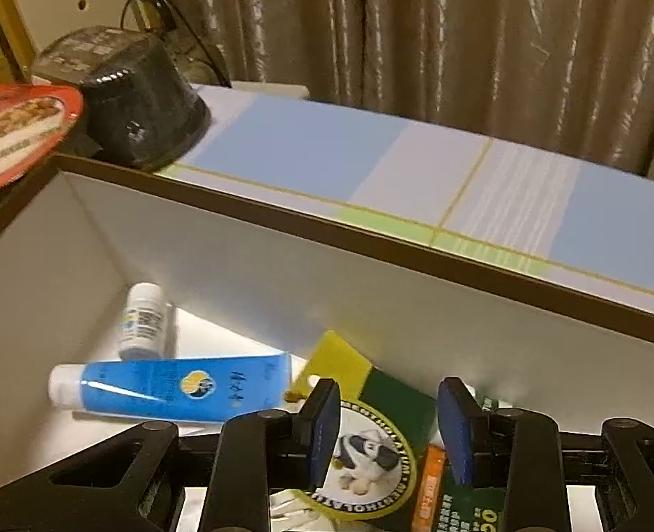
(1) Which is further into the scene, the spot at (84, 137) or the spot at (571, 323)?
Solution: spot at (84, 137)
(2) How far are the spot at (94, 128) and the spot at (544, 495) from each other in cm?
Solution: 41.4
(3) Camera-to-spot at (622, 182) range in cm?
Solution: 35.6
